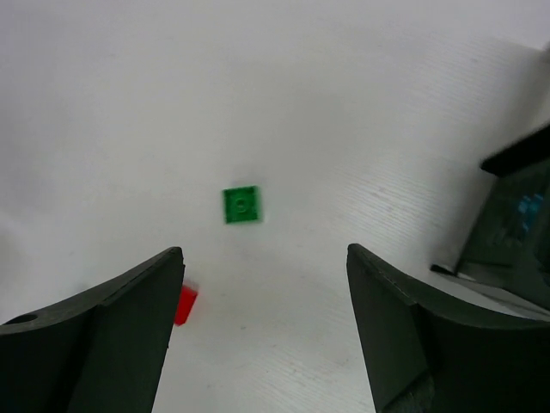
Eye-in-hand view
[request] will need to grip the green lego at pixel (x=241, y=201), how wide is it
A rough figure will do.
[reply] 3 cm
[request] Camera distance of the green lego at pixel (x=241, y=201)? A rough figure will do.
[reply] 30 cm
